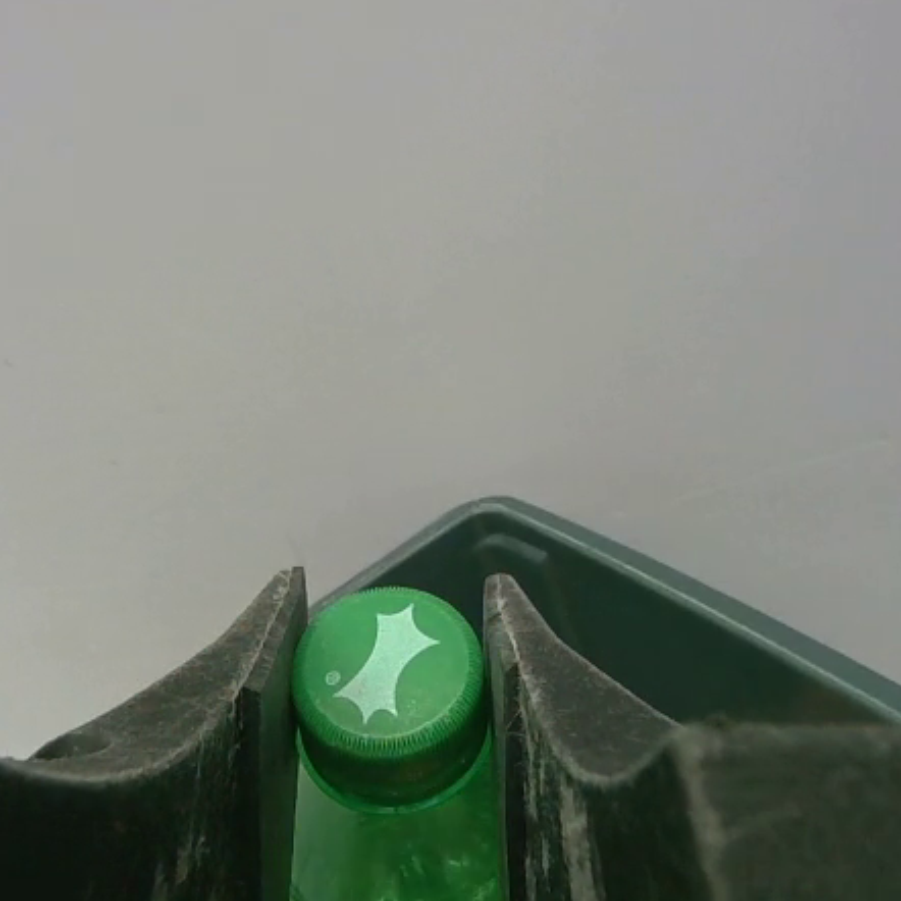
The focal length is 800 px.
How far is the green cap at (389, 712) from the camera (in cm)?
12.3
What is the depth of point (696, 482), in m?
0.38
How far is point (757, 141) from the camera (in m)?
0.30
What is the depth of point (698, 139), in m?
0.30
